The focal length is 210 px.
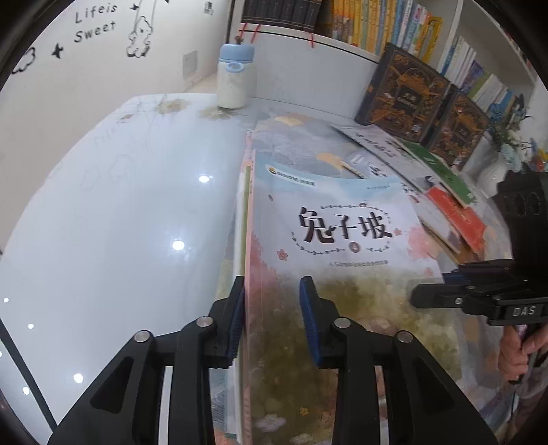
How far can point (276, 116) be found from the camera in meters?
0.377

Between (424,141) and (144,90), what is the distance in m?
2.116

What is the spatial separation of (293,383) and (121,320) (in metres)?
0.137

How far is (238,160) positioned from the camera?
26.4 cm

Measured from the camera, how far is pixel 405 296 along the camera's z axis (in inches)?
5.26

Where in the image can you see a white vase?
(494, 170)

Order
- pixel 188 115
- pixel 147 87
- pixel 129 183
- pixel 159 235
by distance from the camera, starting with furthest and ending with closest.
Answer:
pixel 147 87 > pixel 188 115 > pixel 129 183 > pixel 159 235

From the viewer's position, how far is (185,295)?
0.495 ft

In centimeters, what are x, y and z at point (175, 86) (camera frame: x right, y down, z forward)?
(-114.8, -168.5, 187.4)

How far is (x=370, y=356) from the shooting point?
5.4 cm

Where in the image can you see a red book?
(459, 215)

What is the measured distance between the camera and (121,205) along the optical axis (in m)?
0.191

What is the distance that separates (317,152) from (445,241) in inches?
9.21

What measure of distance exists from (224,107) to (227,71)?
92 mm

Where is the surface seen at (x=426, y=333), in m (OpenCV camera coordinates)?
(0.123, 0.083, 0.117)

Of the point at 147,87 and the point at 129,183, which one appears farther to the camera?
the point at 147,87

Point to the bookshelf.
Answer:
(376,27)

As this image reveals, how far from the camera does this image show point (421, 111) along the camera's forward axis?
0.377m

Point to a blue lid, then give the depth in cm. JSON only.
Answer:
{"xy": [237, 53], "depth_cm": 27.6}

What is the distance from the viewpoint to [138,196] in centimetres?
20.3

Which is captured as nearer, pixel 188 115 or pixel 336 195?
pixel 336 195
